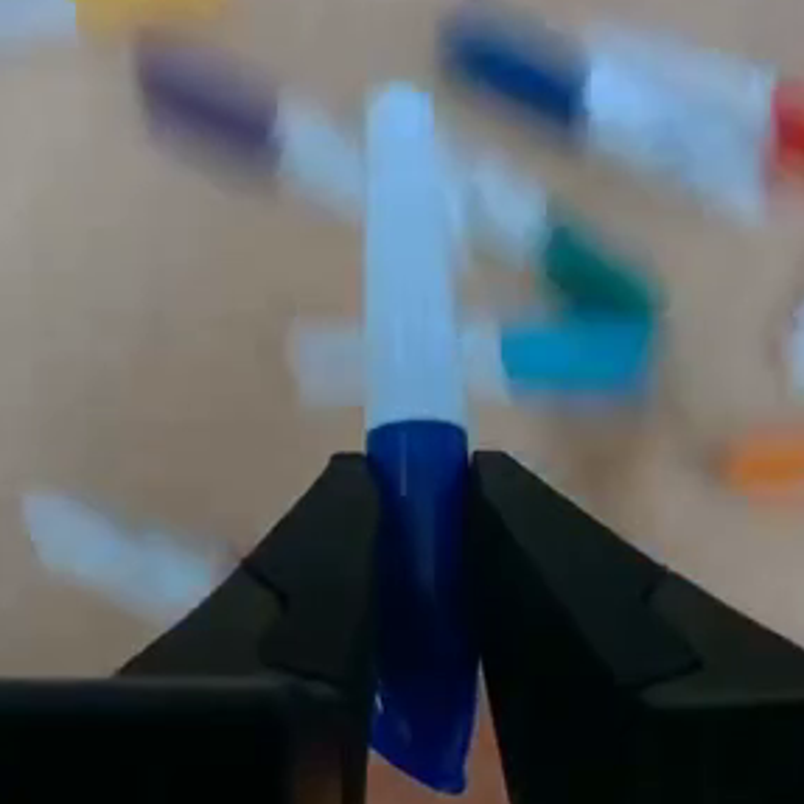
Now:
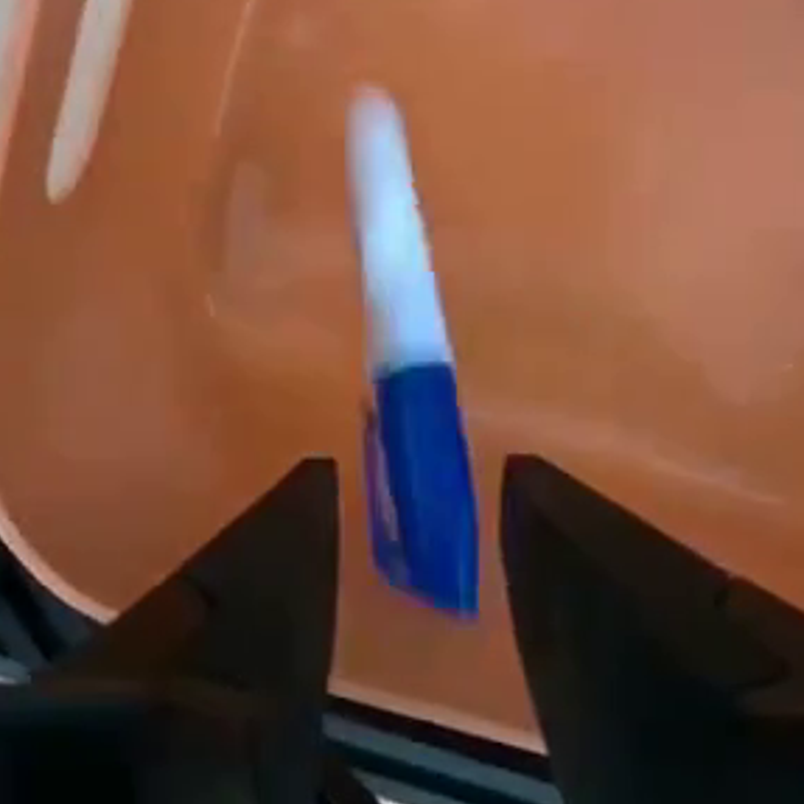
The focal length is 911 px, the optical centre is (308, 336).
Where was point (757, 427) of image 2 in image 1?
out of view
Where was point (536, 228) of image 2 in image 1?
out of view
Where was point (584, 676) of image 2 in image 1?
on the gripper
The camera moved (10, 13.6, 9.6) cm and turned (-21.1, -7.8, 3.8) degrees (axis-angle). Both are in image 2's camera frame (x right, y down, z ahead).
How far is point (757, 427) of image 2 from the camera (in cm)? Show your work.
In image 1: out of view, so can't triangulate
Estimated depth ≈ 20.1 cm
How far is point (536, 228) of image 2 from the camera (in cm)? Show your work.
In image 1: out of view, so can't triangulate
Estimated depth ≈ 18.7 cm
